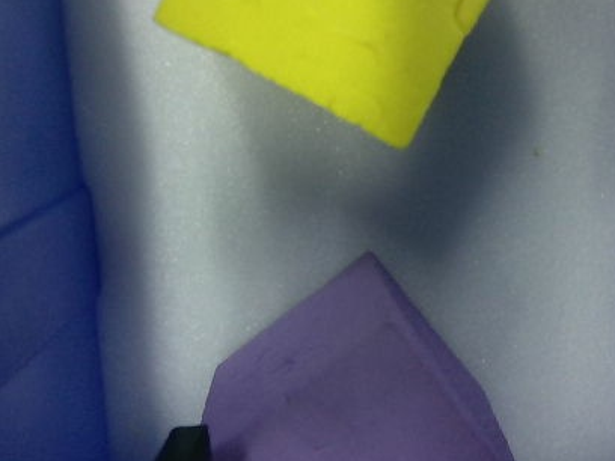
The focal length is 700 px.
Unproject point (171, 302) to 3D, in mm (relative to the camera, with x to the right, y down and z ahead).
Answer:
(-41, 21, 217)

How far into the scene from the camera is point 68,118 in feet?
0.658

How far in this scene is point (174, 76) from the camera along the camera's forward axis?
0.657 feet

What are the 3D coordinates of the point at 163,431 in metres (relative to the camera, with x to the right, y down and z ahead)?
(-0.045, 0.063, 0.227)

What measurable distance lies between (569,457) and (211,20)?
0.587ft

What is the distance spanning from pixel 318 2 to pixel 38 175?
0.296 ft

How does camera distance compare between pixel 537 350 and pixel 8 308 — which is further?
pixel 537 350

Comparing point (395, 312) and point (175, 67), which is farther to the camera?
point (175, 67)

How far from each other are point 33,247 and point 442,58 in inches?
4.28

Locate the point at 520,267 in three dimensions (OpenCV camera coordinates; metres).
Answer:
(0.066, 0.011, 0.212)

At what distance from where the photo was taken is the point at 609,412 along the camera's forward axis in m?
0.222

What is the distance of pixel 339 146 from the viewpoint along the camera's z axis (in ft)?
0.670

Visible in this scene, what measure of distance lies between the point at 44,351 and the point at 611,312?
16.4cm

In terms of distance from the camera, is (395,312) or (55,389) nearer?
(395,312)

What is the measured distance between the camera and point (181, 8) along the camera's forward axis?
13.7cm

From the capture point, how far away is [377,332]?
0.513 feet

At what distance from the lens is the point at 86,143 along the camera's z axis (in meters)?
0.206

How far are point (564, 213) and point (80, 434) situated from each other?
155 millimetres

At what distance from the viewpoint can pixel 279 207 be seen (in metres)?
0.209

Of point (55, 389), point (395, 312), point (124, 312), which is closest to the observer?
point (395, 312)

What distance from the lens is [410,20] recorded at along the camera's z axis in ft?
0.446

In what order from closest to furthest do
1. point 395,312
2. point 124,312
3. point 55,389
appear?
point 395,312, point 55,389, point 124,312
